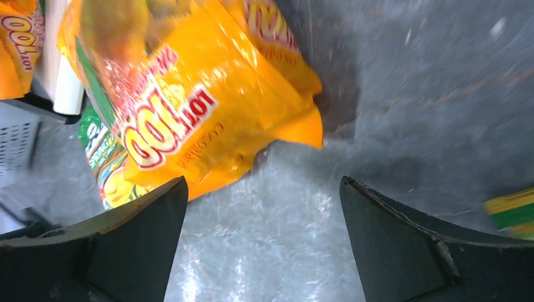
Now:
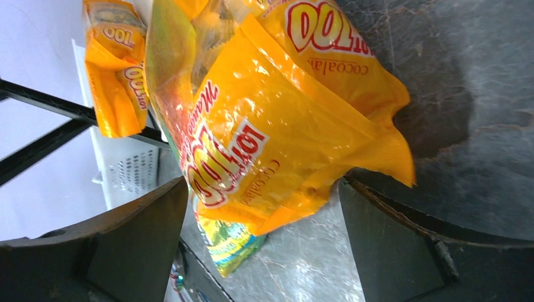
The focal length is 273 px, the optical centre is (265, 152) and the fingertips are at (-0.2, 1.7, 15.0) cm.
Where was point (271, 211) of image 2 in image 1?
[203, 175]
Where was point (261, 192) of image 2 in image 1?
[200, 153]
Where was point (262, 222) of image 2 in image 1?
[194, 185]
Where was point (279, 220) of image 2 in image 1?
[206, 186]
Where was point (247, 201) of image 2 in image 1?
[185, 162]
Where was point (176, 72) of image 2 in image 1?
[123, 33]
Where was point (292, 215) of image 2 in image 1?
[219, 181]
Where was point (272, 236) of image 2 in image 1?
[190, 208]
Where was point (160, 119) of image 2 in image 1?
[91, 80]
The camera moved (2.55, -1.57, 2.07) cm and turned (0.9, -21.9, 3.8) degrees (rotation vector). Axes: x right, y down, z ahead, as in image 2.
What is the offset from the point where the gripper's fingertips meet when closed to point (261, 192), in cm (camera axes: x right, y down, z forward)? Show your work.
Same point in image 1: (200, 153)
Lens distortion: small
With the camera's turn undone = (200, 153) rotated by (-0.9, 21.9, -3.8) degrees = (306, 158)
Shift in x = 306 - 261 = 45 px
Pixels from centre = 306 - 265 = 41 px
Depth = (focal length × move right - pixels from centre × move ahead) / shift = (273 × 2.55 - 41 × 2.07) / 45 = (696.15 - 84.87) / 45 = 611.28 / 45 = 13.6 cm
Right of the camera = (x - centre x) × depth / focal length = (261 - 265) × 13.6 / 273 = -0.2 cm
Down from the camera = (y - centre y) × depth / focal length = (192 - 152) × 13.6 / 273 = 2.0 cm
Offset = (right, down, depth) - fingertips = (-0.2, 2.0, 13.6) - (-0.2, 1.7, 15.0) = (0.0, 0.3, -1.4) cm
If I closed now, would that point be between the fingertips? yes
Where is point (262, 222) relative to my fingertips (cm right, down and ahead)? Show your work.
Same point in image 1: (194, 185)
Lens distortion: small
With the camera's turn undone = (194, 185) rotated by (-0.9, 21.9, -3.8) degrees = (302, 190)
Shift in x = 302 - 262 = 40 px
Pixels from centre = 302 - 265 = 37 px
Depth = (focal length × move right - pixels from centre × move ahead) / shift = (273 × 2.55 - 37 × 2.07) / 40 = (696.15 - 76.59) / 40 = 619.56 / 40 = 15.5 cm
Right of the camera = (x - centre x) × depth / focal length = (262 - 265) × 15.5 / 273 = -0.2 cm
Down from the camera = (y - centre y) × depth / focal length = (222 - 152) × 15.5 / 273 = 4.0 cm
Offset = (right, down, depth) - fingertips = (-0.2, 4.0, 15.5) - (-0.2, 1.7, 15.0) = (0.0, 2.3, 0.5) cm
If I closed now, would that point be between the fingertips? no
